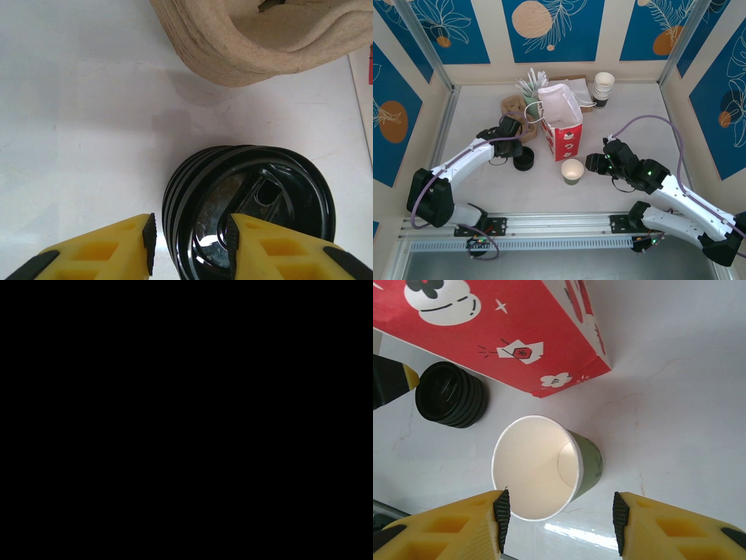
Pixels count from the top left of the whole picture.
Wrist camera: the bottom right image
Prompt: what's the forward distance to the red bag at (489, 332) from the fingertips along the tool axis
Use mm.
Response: 106 mm

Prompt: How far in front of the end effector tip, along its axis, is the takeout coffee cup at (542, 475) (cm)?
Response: 13.9 cm

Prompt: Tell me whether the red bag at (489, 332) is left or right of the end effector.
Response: Left

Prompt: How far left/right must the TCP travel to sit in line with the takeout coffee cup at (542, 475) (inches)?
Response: Left: 0.8 in

